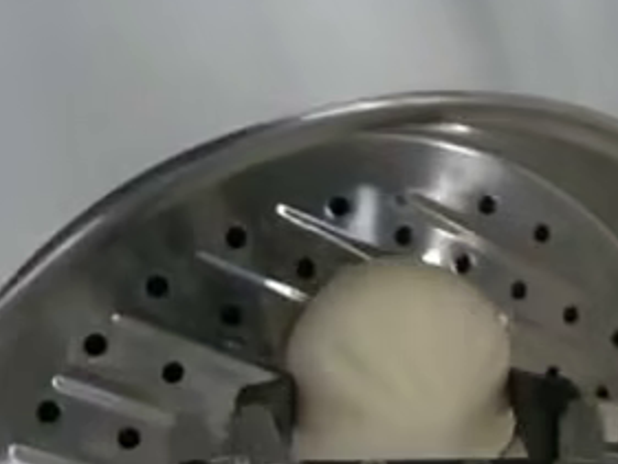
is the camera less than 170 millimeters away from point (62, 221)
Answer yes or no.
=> No
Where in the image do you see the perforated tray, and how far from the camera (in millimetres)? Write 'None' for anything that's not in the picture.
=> (128, 361), 223 millimeters
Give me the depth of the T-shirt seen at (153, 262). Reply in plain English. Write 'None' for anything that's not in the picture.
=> None
